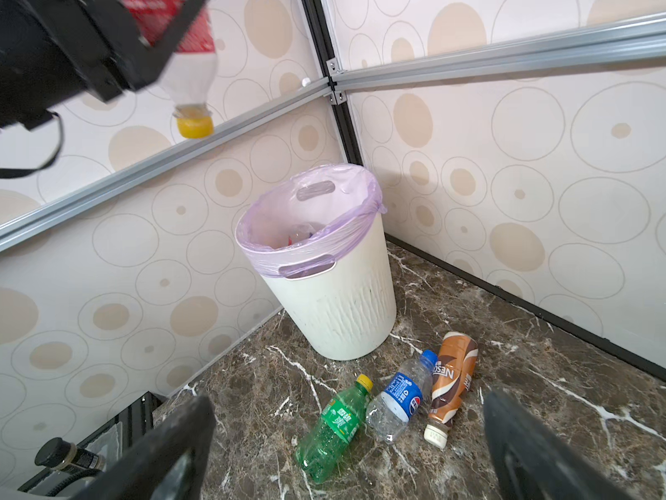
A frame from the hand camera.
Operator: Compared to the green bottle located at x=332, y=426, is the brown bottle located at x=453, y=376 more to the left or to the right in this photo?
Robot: right
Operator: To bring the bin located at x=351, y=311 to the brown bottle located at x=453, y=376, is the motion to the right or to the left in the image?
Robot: right
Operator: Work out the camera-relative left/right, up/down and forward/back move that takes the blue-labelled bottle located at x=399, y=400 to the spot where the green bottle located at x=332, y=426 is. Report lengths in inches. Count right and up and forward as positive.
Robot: (-4.1, -1.5, 0.1)
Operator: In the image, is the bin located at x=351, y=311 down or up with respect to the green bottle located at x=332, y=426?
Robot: up
